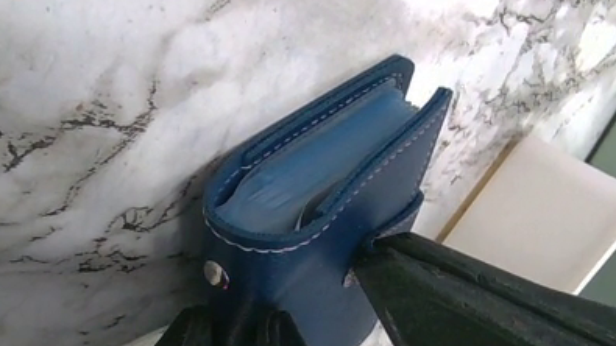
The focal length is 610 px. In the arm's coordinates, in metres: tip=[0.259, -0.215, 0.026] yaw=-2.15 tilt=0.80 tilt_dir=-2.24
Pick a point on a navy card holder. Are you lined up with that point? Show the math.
Navy card holder: pixel (328, 180)
Where the gripper would land if lowered vertically: (238, 323)
Gap right in the image ≈ 0.026 m
Gap up in the image ≈ 0.034 m
Image right, in the arm's axes = (cos(yaw), sin(yaw)) = (cos(-2.15), sin(-2.15)) = (-0.547, -0.837)
Image up, in the arm's axes = (-sin(yaw), cos(yaw)) = (0.837, -0.547)
Move = gap right × image right + gap up × image up = 0.026 × (-0.547, -0.837) + 0.034 × (0.837, -0.547) = (0.014, -0.040) m
Goal = tip + move = (0.259, -0.215) + (0.014, -0.040) = (0.273, -0.255) m
Distance to move = √(0.014² + (-0.040)²) = 0.042 m
Lined up (within 0.02 m)? 0.042 ≥ 0.02, so no
